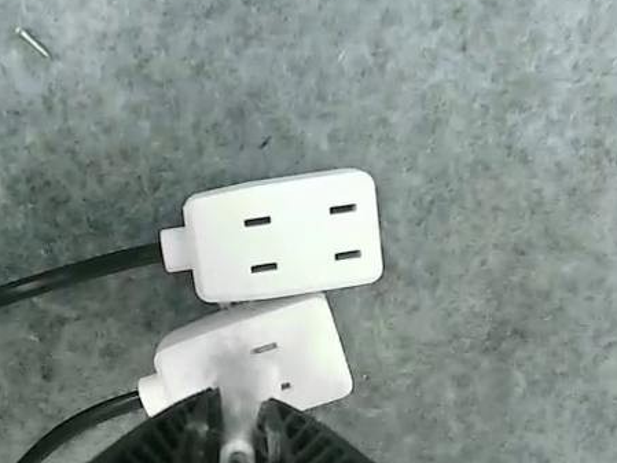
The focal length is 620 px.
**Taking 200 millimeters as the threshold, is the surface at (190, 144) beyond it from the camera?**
no

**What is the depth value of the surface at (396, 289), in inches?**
roughly 7.2 inches

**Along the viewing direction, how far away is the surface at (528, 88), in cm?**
roughly 17.0 centimeters

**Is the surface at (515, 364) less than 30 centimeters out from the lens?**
yes

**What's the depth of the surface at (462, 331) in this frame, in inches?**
roughly 7.4 inches

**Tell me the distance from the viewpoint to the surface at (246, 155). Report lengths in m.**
roughly 0.166 meters

